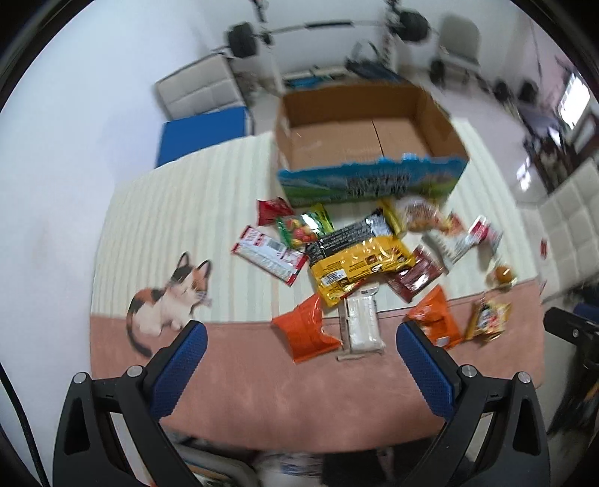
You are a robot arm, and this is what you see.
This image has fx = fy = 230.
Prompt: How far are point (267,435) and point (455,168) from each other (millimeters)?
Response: The distance is about 572 millimetres.

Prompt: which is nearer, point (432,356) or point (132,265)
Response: That's point (432,356).

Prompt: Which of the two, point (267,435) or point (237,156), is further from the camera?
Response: Probably point (237,156).

